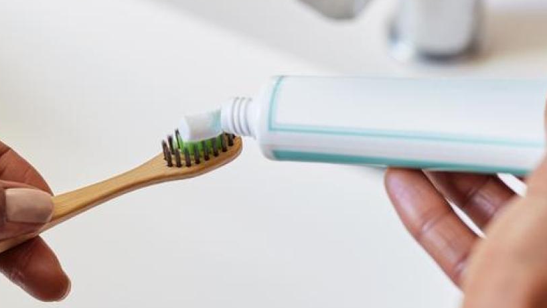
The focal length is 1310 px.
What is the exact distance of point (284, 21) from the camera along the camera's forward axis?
2.61 feet

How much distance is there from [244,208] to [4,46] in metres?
0.19

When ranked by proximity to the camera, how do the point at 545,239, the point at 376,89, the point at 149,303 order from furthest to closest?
the point at 149,303 → the point at 376,89 → the point at 545,239

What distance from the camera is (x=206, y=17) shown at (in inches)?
31.1

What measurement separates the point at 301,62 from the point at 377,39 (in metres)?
0.06

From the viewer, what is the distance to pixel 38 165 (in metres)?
0.64

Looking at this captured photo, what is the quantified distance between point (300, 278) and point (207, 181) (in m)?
0.08

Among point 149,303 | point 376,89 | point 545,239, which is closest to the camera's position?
point 545,239

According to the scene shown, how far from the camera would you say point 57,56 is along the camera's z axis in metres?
0.80

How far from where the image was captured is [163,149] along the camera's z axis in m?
0.59

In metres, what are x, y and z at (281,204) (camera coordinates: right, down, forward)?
(0.00, 0.03, 0.76)

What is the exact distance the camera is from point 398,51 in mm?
787

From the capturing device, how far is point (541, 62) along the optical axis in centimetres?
79

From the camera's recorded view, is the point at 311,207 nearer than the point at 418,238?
No

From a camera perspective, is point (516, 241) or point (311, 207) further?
point (311, 207)

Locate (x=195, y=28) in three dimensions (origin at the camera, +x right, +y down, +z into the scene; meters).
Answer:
(-0.05, -0.08, 0.79)

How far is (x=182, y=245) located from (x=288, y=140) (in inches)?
10.3

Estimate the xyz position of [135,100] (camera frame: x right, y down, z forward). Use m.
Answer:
(-0.08, -0.03, 0.76)

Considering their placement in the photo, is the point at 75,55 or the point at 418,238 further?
the point at 75,55

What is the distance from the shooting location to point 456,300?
2.36 feet

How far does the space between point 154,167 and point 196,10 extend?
0.22 meters

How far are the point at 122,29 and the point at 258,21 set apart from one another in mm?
84

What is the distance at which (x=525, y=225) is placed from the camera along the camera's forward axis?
1.44 feet
